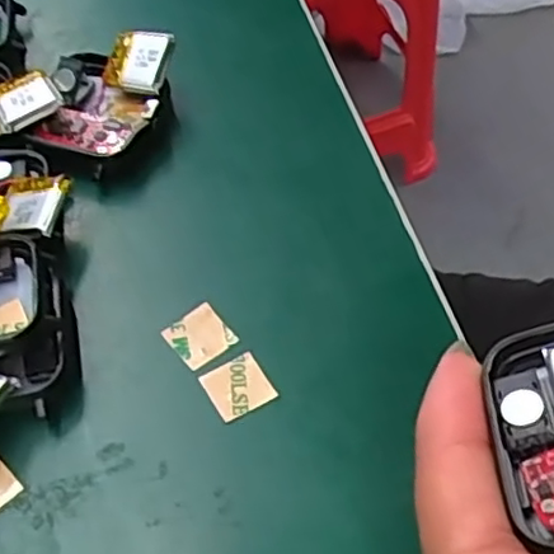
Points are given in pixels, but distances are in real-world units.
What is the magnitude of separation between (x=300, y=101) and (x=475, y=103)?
3.720ft

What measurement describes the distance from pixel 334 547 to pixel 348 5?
3.734 feet

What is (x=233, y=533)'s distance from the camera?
7.02 inches

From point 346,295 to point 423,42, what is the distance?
942mm

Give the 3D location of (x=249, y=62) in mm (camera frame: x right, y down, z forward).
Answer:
(-10, -76, 277)

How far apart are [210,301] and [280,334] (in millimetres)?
22

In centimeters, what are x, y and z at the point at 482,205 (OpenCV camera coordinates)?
(32.0, -11.2, 121.0)

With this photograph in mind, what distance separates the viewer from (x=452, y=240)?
1207 mm

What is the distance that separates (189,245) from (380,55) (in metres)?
1.261

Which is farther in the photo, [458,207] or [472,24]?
[472,24]

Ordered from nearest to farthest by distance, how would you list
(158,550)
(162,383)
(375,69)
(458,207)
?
1. (158,550)
2. (162,383)
3. (458,207)
4. (375,69)

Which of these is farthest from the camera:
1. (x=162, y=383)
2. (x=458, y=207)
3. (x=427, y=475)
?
(x=458, y=207)

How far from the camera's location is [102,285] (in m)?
0.219

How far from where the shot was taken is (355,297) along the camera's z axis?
0.717ft

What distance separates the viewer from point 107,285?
0.219m

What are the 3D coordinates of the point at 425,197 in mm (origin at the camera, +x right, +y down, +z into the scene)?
(228, -122, 1197)

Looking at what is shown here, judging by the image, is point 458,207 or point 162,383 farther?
point 458,207

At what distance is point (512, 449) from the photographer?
132 millimetres

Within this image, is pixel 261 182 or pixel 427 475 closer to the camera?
pixel 427 475

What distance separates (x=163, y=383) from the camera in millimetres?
200

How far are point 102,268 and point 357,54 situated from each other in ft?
4.063

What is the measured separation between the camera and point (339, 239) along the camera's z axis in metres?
0.231

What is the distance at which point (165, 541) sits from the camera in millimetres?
177
